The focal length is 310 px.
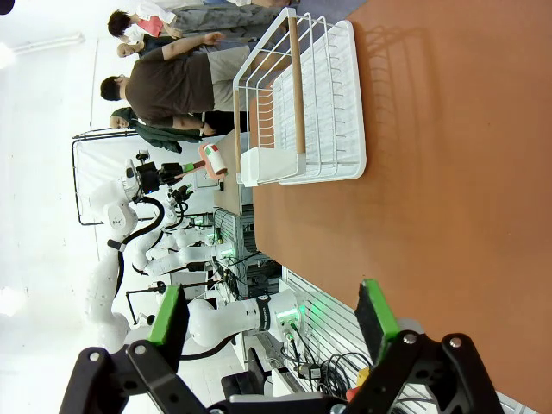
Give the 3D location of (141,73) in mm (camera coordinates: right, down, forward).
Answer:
(-845, -868, 1687)

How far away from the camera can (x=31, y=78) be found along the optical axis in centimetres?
257.3

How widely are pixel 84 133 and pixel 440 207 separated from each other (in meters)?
3.508

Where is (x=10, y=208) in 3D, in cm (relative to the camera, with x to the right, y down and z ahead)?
(-298.2, -5.4, 259.0)

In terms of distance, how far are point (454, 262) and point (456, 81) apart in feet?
0.811

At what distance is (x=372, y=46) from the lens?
0.507 m

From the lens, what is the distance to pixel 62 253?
2.855 metres

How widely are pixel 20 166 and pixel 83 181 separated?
84.9cm

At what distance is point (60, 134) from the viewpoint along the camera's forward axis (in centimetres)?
277.9

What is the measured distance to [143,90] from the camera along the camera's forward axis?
1.723 metres

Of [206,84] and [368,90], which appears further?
[206,84]

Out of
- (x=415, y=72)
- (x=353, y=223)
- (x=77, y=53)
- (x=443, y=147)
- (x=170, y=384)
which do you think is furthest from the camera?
(x=77, y=53)

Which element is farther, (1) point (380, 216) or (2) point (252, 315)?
(2) point (252, 315)

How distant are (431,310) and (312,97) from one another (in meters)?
0.577

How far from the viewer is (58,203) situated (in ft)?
9.242

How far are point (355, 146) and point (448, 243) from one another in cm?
27.7

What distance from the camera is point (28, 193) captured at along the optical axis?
2672 millimetres

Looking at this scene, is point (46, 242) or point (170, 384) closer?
point (170, 384)

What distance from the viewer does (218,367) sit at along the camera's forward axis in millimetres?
3017

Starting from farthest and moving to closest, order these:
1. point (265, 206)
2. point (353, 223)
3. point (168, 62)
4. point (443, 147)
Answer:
1. point (168, 62)
2. point (265, 206)
3. point (353, 223)
4. point (443, 147)

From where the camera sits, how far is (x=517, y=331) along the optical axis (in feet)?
0.892

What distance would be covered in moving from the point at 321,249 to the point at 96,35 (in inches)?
148.35

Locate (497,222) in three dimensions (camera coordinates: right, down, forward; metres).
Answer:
(0.265, 0.011, 0.310)
